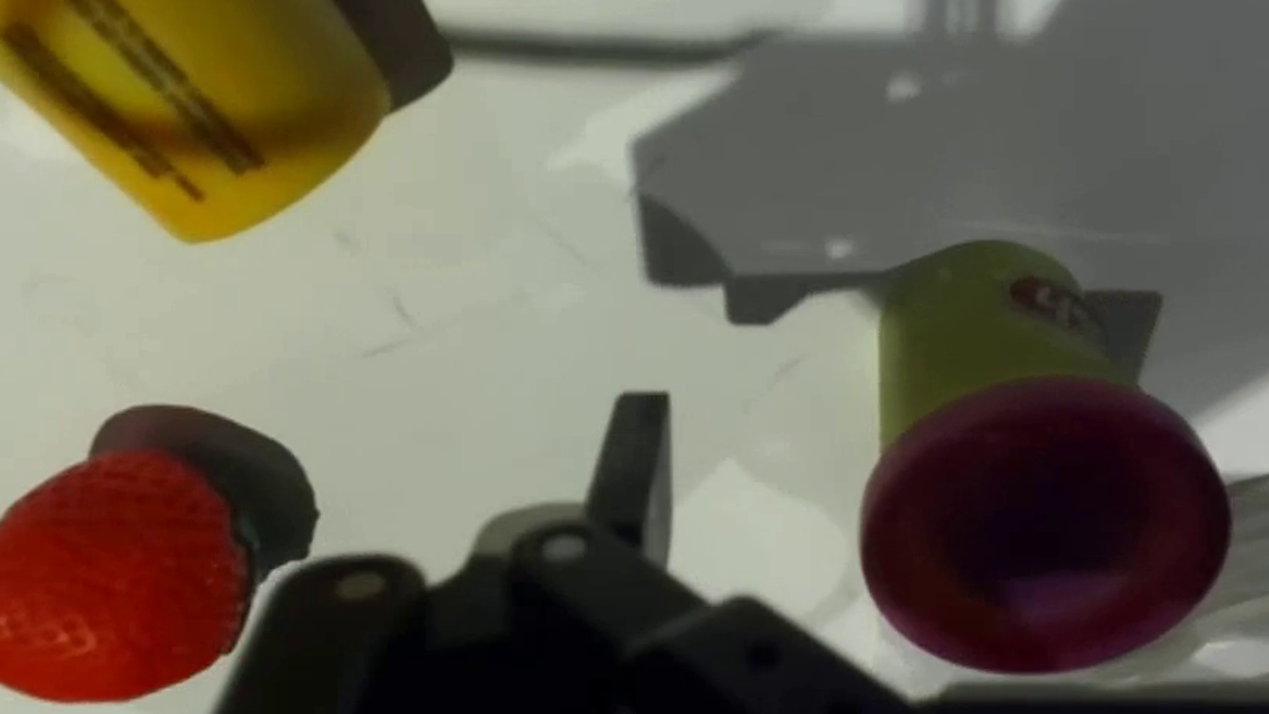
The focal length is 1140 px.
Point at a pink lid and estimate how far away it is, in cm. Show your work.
Pixel: (1047, 506)
Endpoints: (862, 556), (1226, 495)
Size in pixels = sqrt((1226 - 862)^2 + (556 - 495)^2) = 369 px
Real size: about 5.2 cm
Distance = focal length * real size / size in pixels = 1140 * 5.2 / 369 = 16.1 cm
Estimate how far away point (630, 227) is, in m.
0.20
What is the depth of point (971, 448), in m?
0.16
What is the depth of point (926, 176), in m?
0.19
